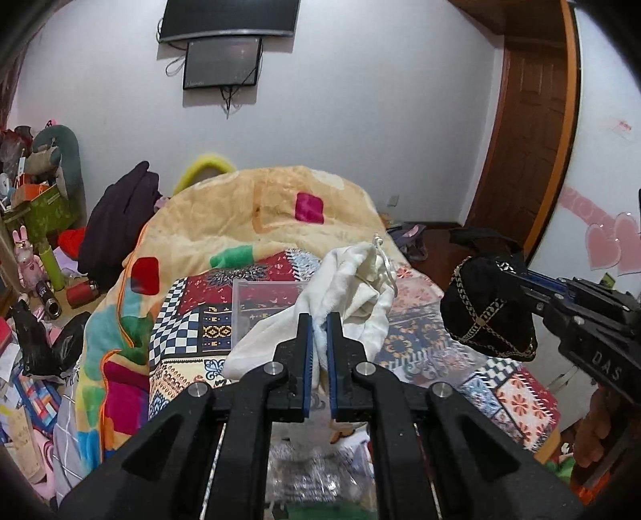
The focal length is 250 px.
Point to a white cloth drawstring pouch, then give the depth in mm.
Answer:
(352, 288), 139 mm

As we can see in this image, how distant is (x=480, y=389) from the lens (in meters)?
0.25

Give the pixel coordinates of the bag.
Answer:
[486, 316]

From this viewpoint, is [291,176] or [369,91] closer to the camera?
[291,176]

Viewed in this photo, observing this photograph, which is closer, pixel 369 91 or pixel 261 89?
pixel 261 89

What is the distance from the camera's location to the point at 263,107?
1.15m

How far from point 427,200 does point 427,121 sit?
0.67m

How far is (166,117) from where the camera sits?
0.99 m

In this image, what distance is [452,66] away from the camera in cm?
121.0

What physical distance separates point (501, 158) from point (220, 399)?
2.29 metres

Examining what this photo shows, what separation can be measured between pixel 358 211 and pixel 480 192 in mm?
1752

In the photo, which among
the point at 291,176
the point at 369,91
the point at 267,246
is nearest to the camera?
the point at 267,246

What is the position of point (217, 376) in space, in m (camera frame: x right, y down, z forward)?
(-0.114, 0.130, 0.231)

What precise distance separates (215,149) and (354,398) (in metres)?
1.45

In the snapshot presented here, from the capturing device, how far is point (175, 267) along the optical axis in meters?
0.48

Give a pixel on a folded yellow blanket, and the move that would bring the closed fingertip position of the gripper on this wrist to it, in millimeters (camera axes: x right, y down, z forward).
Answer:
[260,212], offset (-156, -154, 488)

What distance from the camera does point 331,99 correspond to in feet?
4.02

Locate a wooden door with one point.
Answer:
[525, 160]

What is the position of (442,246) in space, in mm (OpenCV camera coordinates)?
(1001, -97, 1866)

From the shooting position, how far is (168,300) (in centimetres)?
36.4

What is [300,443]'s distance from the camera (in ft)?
0.61
